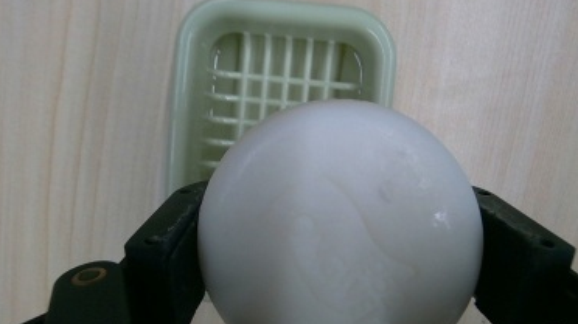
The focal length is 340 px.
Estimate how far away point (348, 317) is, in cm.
6.8
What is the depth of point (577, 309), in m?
0.063
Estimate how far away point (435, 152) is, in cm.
7.1
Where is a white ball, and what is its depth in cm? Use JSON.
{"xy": [342, 228], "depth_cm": 6.7}
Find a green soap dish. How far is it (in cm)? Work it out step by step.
Position in the image: (274, 55)
Edges: (171, 104), (377, 21)
Size in the image = √((377 − 171)² + (104 − 21)²) = 222 px
Actual size ≈ 8.6 cm
Distance from the camera = focal length × actual size ÷ size in the image = 340 × 8.6 ÷ 222 = 13.2 cm
